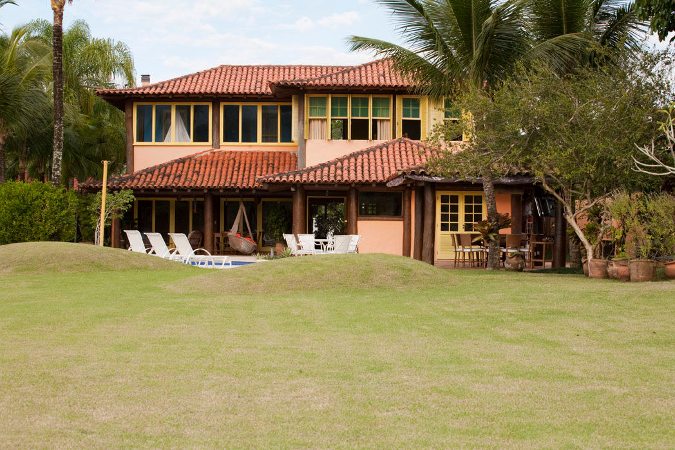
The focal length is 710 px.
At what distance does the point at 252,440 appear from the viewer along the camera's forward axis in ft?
13.2

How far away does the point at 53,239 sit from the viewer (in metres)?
21.4

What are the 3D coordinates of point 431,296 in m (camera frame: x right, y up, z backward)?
(1.46, -1.11, -11.04)

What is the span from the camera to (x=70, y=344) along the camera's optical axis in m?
6.74

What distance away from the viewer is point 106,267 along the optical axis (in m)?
15.3

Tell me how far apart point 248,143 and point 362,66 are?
466 cm

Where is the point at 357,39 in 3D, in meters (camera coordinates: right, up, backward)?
(0.51, 4.80, -18.44)

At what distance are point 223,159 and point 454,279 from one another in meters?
12.5

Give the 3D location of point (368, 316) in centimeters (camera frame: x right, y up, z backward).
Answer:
(39, -114, -886)

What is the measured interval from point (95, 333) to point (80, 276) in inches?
282

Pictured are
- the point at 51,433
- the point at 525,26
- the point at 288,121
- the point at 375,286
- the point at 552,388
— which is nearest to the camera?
the point at 51,433

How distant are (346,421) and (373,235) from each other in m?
16.3

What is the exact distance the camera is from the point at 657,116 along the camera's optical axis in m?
14.2

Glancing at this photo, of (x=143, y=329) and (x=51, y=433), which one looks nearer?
(x=51, y=433)

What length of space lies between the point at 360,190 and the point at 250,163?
4.48 meters

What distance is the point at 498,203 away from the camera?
831 inches

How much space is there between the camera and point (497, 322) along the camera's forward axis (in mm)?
8430

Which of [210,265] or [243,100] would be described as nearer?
[210,265]

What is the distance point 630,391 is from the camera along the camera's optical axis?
5.12 meters

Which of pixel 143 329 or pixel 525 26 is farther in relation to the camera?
pixel 525 26

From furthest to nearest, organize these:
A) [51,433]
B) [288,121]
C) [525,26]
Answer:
[288,121], [525,26], [51,433]

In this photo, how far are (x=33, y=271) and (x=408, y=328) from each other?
385 inches

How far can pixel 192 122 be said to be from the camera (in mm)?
24406
